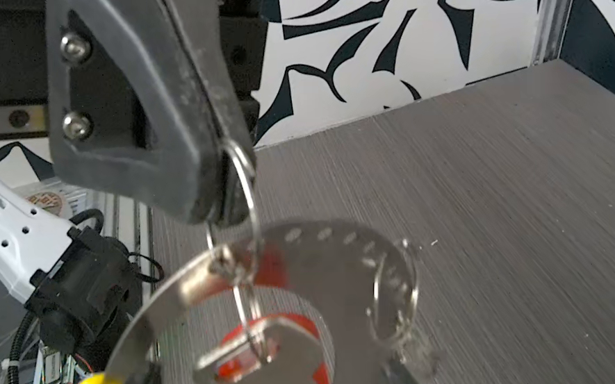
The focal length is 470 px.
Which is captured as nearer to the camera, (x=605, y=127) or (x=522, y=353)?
(x=522, y=353)

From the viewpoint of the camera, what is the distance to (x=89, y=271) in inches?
16.51

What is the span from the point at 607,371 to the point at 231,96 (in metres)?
0.50

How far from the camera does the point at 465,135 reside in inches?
27.70

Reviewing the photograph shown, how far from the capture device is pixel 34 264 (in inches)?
15.80

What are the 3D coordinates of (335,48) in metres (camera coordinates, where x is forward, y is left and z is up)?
(0.739, -0.042, 0.219)

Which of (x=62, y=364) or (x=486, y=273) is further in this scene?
(x=486, y=273)

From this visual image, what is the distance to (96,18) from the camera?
0.328 ft

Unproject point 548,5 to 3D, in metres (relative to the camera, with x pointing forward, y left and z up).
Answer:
(0.798, -0.409, 0.302)

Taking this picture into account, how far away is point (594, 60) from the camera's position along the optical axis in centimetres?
78.0

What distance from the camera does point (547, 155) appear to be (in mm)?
663

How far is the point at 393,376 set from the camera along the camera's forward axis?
0.298 ft

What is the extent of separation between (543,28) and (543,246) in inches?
17.34

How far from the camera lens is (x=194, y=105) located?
0.09 meters

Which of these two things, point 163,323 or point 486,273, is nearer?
point 163,323

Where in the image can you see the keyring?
(252, 192)

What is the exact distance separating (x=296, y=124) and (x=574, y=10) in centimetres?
50.0

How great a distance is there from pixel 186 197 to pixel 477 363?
46.3cm
